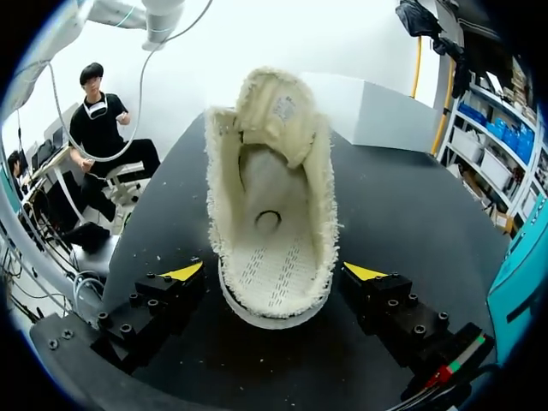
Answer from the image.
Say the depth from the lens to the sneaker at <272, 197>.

7.2 in

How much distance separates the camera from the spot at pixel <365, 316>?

2.7 in

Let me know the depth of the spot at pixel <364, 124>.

12.3 in

